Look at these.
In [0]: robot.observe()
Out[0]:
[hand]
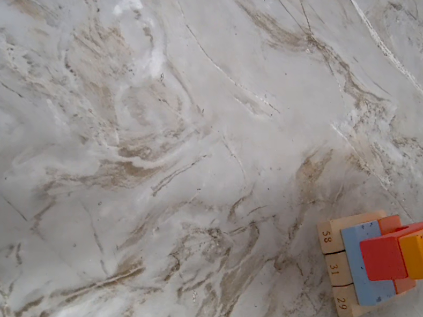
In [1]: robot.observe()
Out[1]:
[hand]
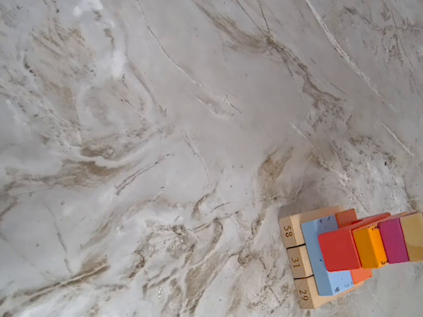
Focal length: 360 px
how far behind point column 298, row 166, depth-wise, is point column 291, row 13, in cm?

6.3

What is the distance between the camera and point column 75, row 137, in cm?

24.0

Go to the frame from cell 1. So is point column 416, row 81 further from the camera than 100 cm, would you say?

no

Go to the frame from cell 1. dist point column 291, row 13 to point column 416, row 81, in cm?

24.1

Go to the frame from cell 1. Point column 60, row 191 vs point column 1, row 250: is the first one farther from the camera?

yes

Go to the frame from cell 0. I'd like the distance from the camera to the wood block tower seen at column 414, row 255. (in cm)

25.8

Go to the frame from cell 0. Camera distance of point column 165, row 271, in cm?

23.0

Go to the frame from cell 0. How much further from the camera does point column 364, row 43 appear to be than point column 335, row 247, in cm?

12.6

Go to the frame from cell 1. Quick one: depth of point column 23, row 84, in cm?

23.2

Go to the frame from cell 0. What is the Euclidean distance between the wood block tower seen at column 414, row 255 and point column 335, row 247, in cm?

5.9

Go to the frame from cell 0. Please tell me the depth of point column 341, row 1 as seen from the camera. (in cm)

42.7

